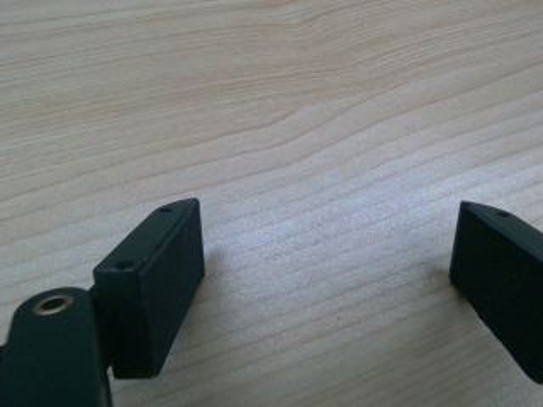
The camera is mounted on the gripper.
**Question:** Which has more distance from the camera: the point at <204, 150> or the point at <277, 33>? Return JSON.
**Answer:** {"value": "point at <277, 33>"}

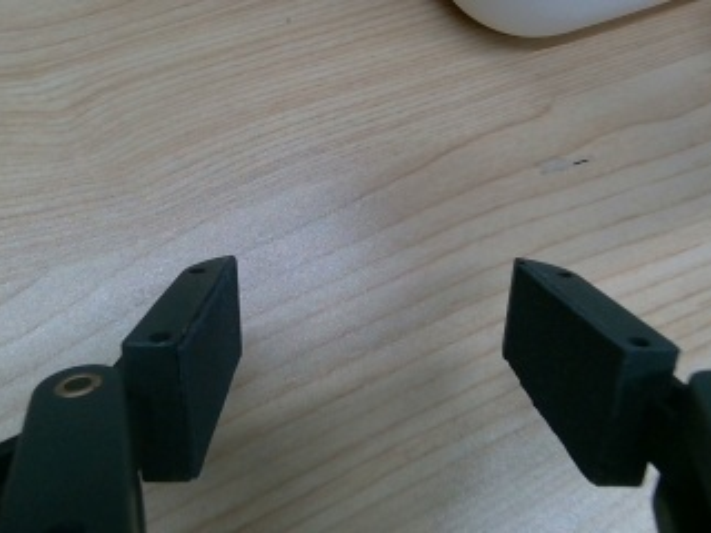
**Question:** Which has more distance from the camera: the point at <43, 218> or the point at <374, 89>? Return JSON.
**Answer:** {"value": "point at <374, 89>"}

